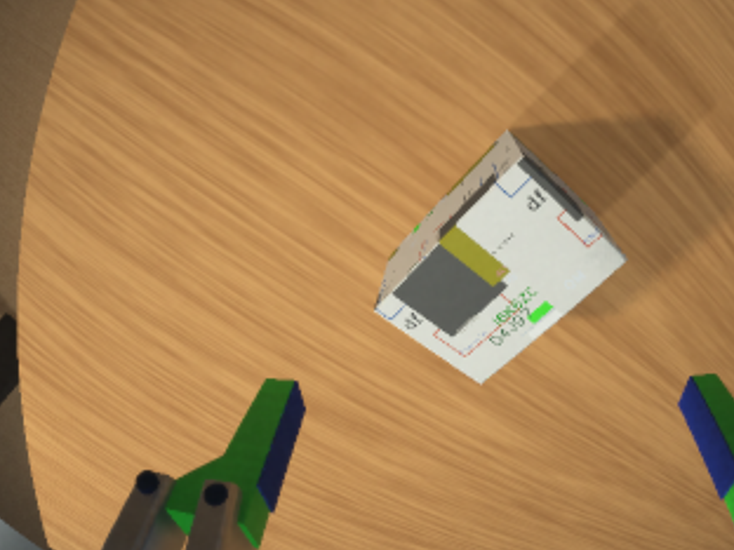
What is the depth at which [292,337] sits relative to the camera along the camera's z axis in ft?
0.711

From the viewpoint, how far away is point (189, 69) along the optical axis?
0.531ft

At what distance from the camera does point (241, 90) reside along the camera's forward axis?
163 millimetres

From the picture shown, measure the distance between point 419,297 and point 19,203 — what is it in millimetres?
1324

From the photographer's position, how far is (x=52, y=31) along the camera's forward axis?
2.514 feet

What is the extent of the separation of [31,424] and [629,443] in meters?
0.478

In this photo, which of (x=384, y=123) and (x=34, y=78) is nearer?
(x=384, y=123)

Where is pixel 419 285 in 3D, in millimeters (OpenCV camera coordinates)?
(17, 3, 143)

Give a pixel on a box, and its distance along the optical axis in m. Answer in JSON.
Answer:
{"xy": [497, 262], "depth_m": 0.134}

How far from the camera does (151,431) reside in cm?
28.2

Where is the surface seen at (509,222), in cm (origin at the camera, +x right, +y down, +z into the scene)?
(4.1, -1.6, 12.7)

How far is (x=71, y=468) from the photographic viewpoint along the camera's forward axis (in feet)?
1.150

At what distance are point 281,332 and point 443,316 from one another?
0.320ft

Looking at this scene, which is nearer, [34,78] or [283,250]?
[283,250]

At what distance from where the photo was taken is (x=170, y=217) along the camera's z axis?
19.6 cm

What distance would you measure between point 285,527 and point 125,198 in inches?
10.44

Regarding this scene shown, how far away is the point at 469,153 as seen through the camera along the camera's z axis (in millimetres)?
161
